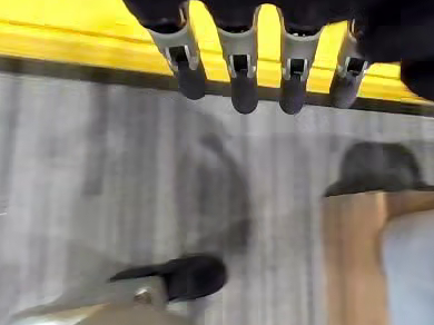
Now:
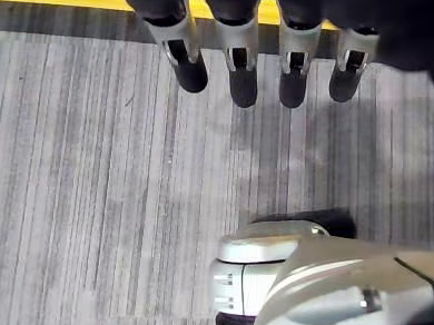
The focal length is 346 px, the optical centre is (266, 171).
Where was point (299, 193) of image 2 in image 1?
[168, 237]
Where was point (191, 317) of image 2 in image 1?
out of view
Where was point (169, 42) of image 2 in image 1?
on the gripper
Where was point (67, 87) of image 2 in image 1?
out of view
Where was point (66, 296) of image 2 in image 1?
out of view
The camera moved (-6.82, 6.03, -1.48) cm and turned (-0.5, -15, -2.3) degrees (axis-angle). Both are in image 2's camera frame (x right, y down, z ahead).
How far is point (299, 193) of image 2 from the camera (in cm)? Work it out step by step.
Same point in image 1: (168, 237)
Lens distortion: small
With the camera's turn undone = (168, 237) rotated by (0.5, 15, 2.3) degrees = (259, 229)
Shift in x = 259 - 299 = -40 px
Pixels from centre = 259 - 266 = -7 px
Depth = (focal length * move right - pixels from centre * move ahead) / shift = (346 * (-6.82) - (-7) * (-1.48)) / (-40) = (-2359.72 - 10.36) / (-40) = -2370.08 / (-40) = 59.3 cm
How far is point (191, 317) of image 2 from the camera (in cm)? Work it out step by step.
Same point in image 1: out of view, so can't triangulate
Estimated depth ~ 55.0 cm
